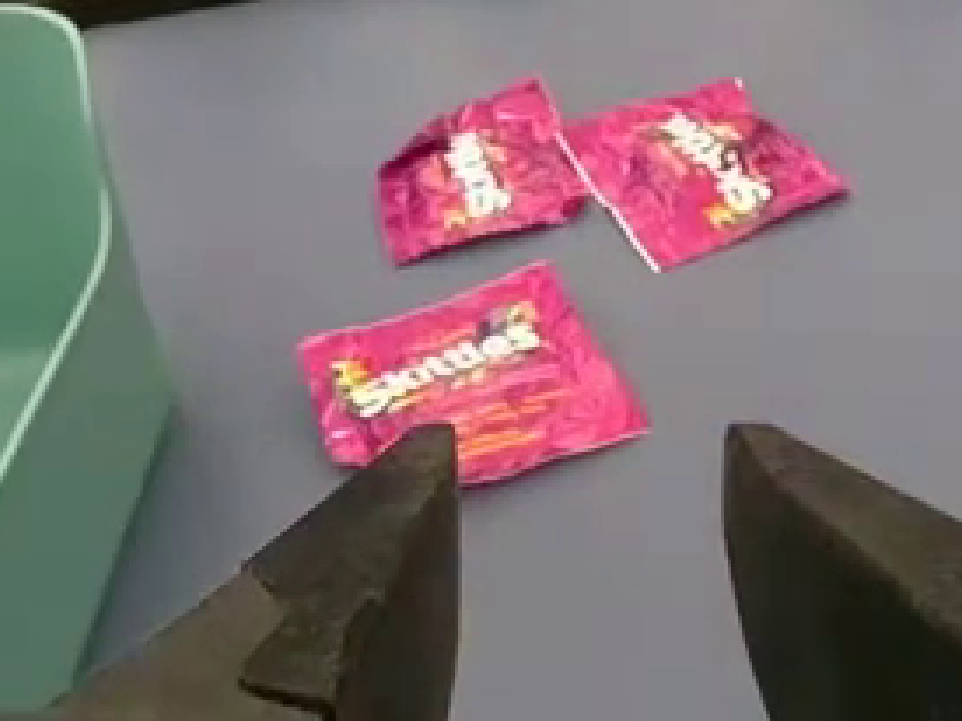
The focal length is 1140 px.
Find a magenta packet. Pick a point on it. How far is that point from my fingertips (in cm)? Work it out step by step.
Where the fingertips would meet: pixel (593, 496), depth: about 11.0 cm
Magenta packet: pixel (484, 362), depth: about 33.4 cm
Forward = object depth - fingertip depth = 33.4 - 11.0 = 22.4 cm
Right of the fingertips: about -1.1 cm
Down from the fingertips: about 0.0 cm
Distance = sqrt(forward^2 + right^2 + down^2) = sqrt(22.4^2 + (-1.1)^2 + 0.0^2) = 22.4 cm
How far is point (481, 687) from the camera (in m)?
0.26
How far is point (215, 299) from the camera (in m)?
0.39
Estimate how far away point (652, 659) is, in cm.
25.7
